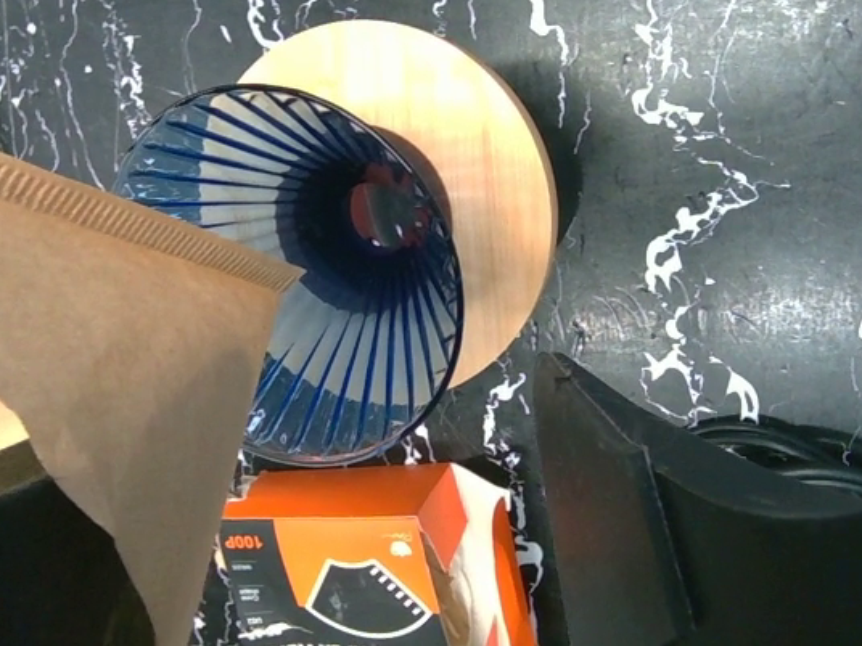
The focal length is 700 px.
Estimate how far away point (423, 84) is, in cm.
20.1
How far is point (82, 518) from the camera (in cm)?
8.3
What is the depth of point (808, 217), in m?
0.301
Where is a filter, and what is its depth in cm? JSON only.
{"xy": [348, 341], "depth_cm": 21.3}
